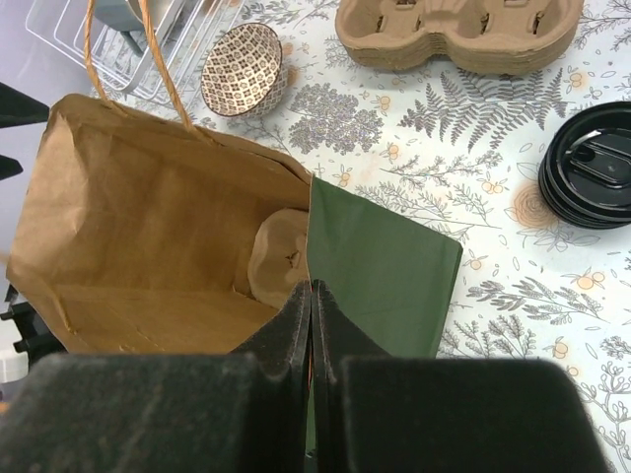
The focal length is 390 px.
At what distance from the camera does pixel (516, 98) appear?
14.8 inches.
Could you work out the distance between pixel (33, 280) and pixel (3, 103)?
roughly 5.4 inches
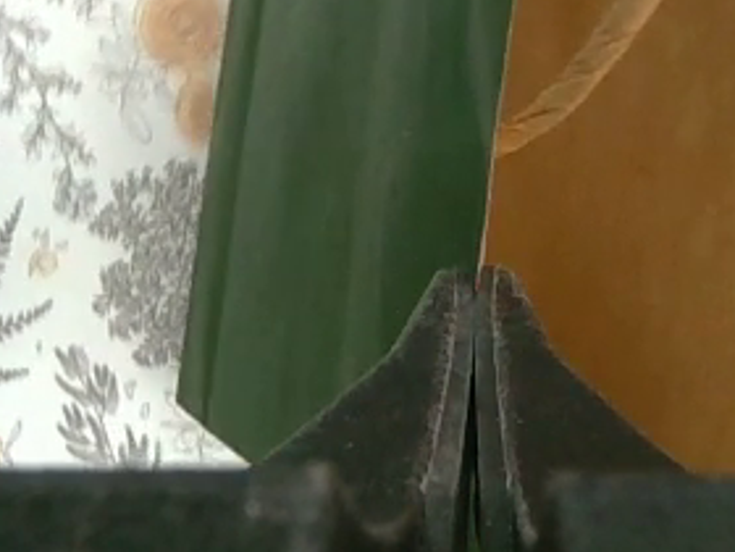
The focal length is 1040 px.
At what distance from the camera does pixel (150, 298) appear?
17.4 inches.
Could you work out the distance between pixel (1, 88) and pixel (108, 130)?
roughly 1.8 inches
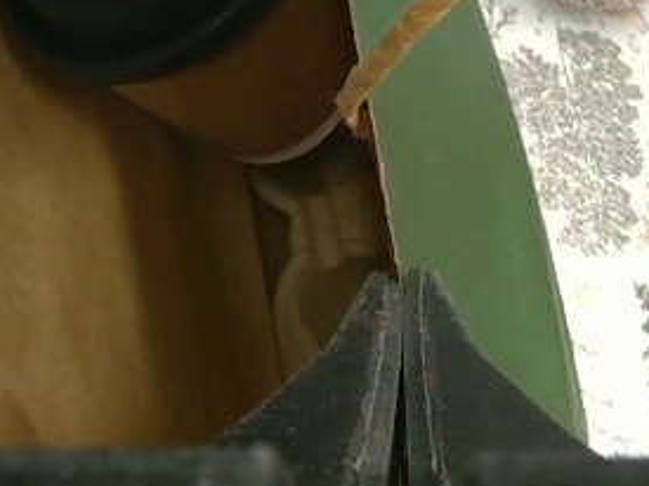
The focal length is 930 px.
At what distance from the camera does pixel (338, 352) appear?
4.2 inches.
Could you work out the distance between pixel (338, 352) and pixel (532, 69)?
roughly 16.1 inches
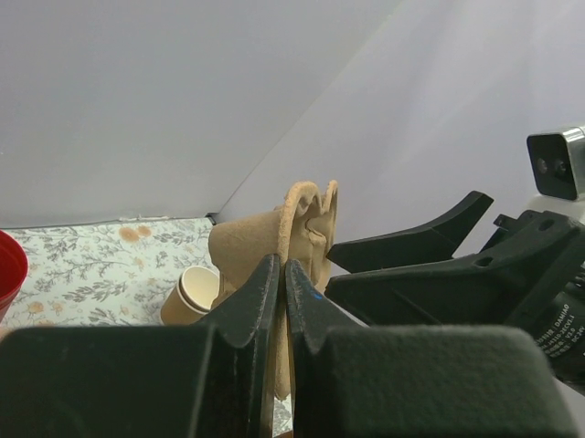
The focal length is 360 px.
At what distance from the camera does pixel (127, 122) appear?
22.2 inches.
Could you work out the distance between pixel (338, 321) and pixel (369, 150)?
roughly 28.6 inches
